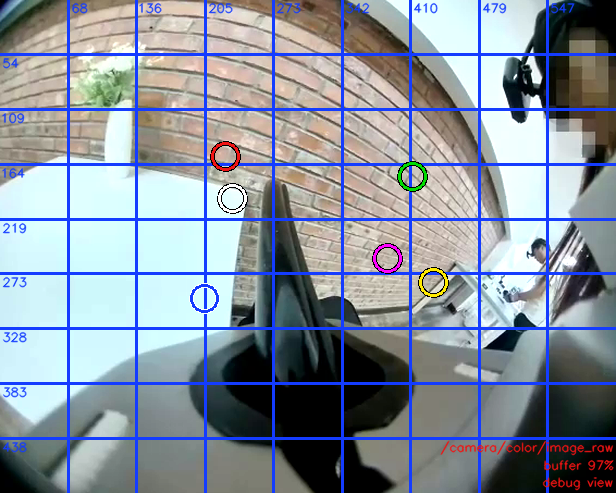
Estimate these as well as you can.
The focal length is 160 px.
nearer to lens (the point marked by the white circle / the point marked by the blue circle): The point marked by the blue circle.
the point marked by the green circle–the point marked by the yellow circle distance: 1.32 metres.
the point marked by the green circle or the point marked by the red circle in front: The point marked by the red circle.
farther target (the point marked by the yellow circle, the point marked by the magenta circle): The point marked by the yellow circle.
